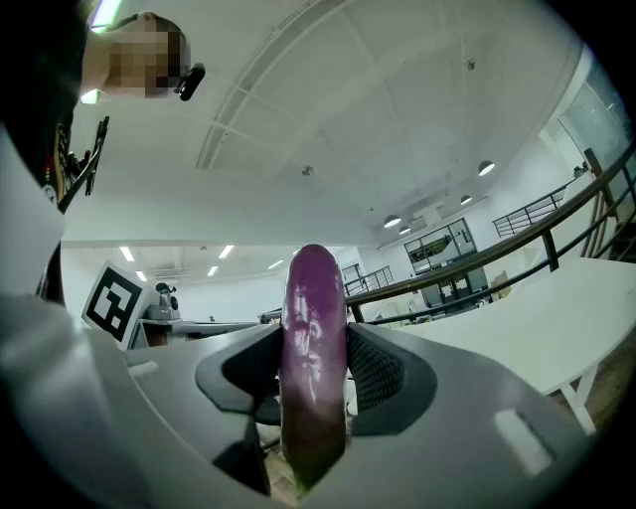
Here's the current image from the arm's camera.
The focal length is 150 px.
### The surface at [407, 153] vs the glossy purple eggplant seen at [315, 339]: is the first one nearer the camera? Reply YES or NO.
NO.

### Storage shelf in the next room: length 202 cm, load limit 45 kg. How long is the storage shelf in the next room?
The storage shelf is 202 cm long.

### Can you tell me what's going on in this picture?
A wide-angle view from a gripper shows a purple eggplant between its dark jaws in a bright white room with railings, tables and a person at the upper left.

### How far is the surface at [230, 243] from where the picture was taken in m? Tell me briefly.
Looks like 2.1 m.

### Based on this photo, what's the distance between the glossy purple eggplant seen at [315, 339] and the surface at [322, 186] in m? Tell me briefly.
3.6 m or so.

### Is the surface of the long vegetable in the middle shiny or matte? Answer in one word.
Shiny

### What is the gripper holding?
A purple eggplant

